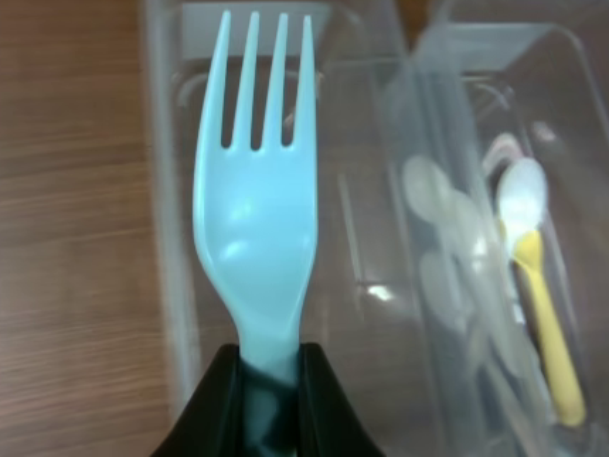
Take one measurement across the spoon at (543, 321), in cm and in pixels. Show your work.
Real size ≈ 18.5 cm
Endpoints: (516, 161), (561, 423)
Size in the image = √((561 − 516)² + (423 − 161)²) = 266 px
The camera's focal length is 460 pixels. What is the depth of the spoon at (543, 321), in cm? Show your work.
Depth = focal length × real size ÷ size in the image = 460 × 18.5 ÷ 266 = 32.0 cm
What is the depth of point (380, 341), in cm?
30.3
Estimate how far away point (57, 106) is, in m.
0.303
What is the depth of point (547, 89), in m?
0.376
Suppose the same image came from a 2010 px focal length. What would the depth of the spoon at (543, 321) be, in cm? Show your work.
Depth = focal length × real size ÷ size in the image = 2010 × 18.5 ÷ 266 = 139.8 cm
